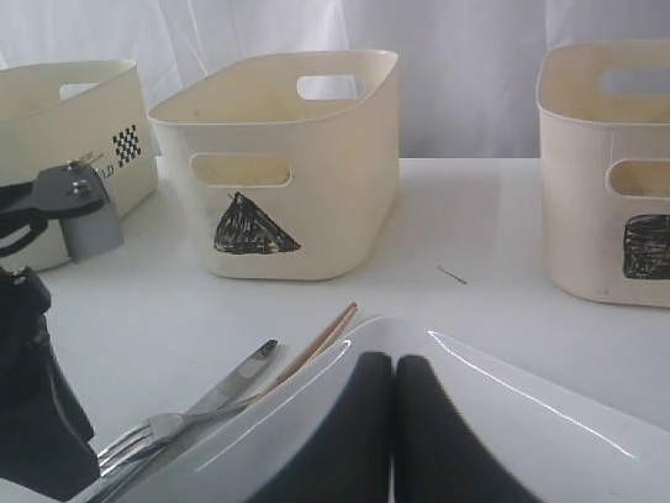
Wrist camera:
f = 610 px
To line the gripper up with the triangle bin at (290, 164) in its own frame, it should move 7.2 cm to the left and 3.4 cm down.
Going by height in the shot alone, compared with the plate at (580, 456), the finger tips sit higher.
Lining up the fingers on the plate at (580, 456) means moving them 10.4 cm to the right and 15.4 cm down.
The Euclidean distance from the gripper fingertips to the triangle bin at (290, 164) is 35.4 cm.
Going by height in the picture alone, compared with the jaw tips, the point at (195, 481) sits lower.
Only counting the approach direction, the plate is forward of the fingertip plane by 16.8 cm.
